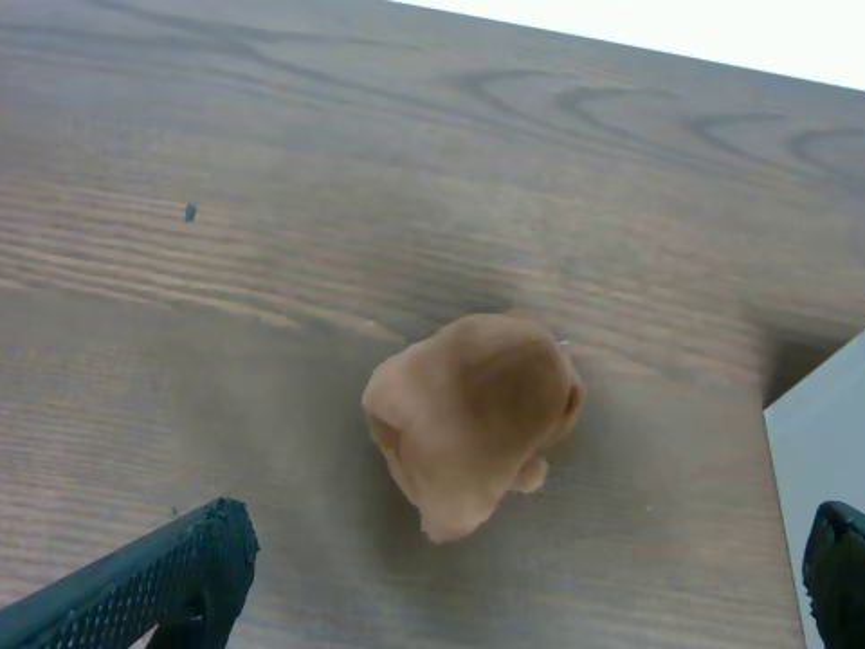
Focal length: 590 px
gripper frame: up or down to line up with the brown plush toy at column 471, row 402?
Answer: down
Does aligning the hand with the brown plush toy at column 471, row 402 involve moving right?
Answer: No
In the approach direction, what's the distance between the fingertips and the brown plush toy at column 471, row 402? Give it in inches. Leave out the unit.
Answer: 5.6
